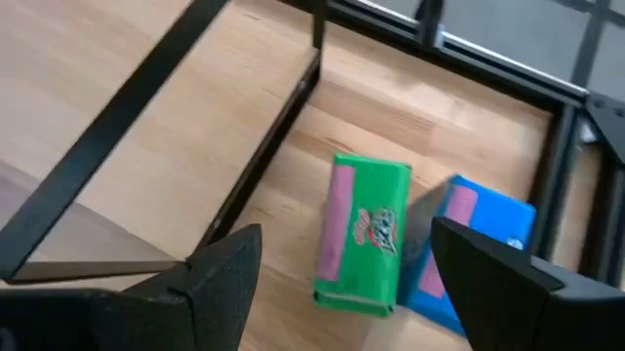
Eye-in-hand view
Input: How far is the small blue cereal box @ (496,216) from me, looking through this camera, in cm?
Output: 15.6 centimetres
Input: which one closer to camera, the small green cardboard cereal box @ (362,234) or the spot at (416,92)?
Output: the small green cardboard cereal box @ (362,234)
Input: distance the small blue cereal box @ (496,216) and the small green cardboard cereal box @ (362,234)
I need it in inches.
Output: 2.7 inches
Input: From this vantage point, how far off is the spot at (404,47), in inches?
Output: 12.8 inches
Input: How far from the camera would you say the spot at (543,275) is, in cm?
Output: 6.5 centimetres
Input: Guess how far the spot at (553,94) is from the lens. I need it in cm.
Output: 30.5 centimetres
